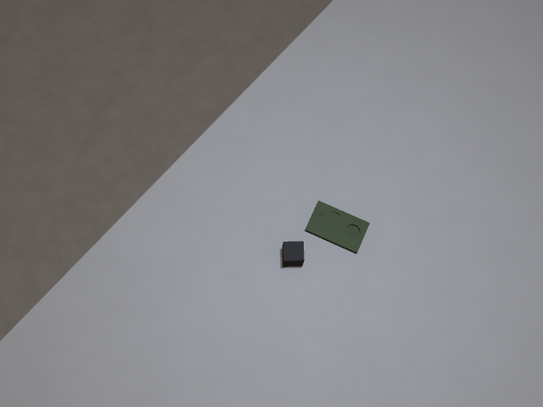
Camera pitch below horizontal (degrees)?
72
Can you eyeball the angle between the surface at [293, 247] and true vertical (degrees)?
90
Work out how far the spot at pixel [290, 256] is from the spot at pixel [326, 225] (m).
0.09
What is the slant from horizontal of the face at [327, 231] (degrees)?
0
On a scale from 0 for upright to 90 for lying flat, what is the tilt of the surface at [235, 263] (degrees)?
90
